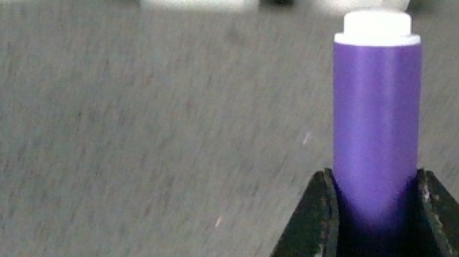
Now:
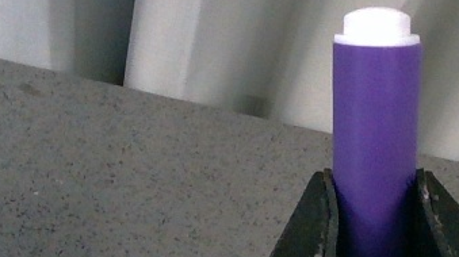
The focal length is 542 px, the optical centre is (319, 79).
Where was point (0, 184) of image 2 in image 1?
[264, 159]
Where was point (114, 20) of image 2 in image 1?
out of view
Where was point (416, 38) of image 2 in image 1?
moved
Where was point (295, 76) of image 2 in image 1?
out of view
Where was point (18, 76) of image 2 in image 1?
[219, 24]
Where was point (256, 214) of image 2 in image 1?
out of view
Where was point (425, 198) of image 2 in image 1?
on the gripper
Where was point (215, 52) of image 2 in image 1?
out of view
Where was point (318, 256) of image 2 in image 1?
on the gripper
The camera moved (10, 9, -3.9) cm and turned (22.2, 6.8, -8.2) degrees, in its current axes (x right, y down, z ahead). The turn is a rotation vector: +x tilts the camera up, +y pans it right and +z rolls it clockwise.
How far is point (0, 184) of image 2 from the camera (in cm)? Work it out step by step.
Match in image 1: (264, 159)
Lens distortion: small
With the camera's turn undone = (264, 159) rotated by (-22.2, -6.8, 8.2) degrees = (154, 388)
Shift in y = 388 - 184 = 204 px
Pixels from centre = 388 - 79 = 309 px
Depth = (focal length * move down - pixels from centre * move ahead) / shift = (542 * 9 - 309 * (-3.9)) / 204 = (4878 - (-1205.1)) / 204 = 6083.1 / 204 = 29.8 cm
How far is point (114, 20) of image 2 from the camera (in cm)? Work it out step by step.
Match in image 1: out of view, so can't triangulate
Depth by eye ~ 41.1 cm
